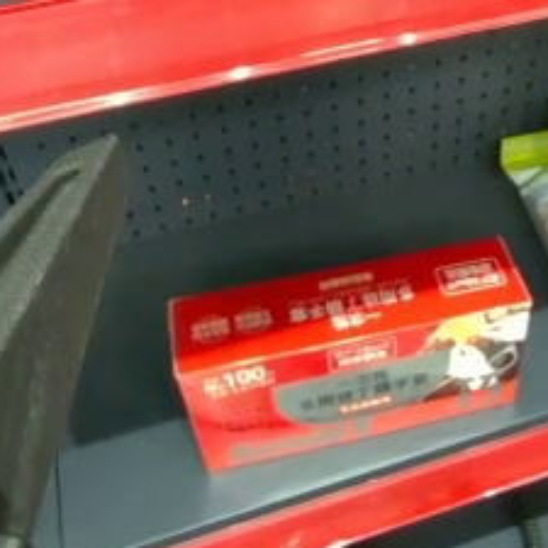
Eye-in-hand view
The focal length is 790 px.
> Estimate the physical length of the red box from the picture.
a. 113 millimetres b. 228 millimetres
b
